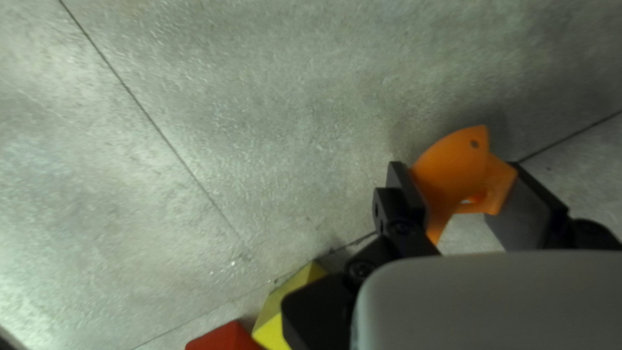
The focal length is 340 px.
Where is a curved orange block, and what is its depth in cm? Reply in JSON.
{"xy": [463, 178], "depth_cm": 14.0}
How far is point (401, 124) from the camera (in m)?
0.170
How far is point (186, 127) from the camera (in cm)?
16.8
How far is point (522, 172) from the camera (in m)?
0.141
